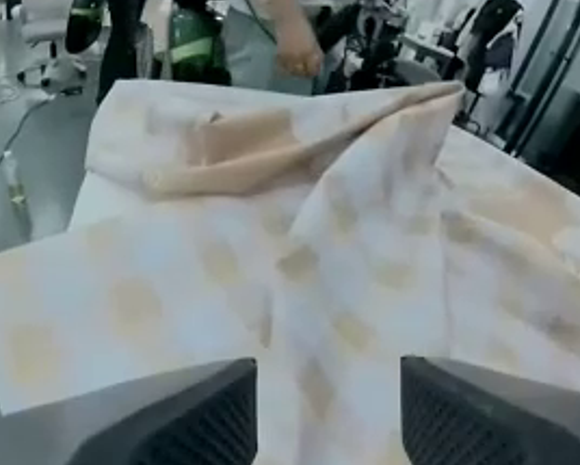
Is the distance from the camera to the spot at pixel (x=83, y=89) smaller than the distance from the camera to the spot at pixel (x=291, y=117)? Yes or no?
no
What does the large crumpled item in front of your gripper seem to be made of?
Soft fabric.
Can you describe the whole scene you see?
A pale cloth item with a tan checked pattern lies loosely folded on a white surface, with two dark gripper fingers reaching in from the bottom. Behind it is a cluttered room with an office chair and various equipment. A person's hand is also visible near the top.
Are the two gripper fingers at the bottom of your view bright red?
No, the gripper fingers are dark grey or black.
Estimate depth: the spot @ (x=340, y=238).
Approximately 25.7 cm.
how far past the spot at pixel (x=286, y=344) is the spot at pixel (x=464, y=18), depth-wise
That's about 277.1 cm.
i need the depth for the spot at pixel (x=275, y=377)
It's roughly 18.6 cm from the lens.
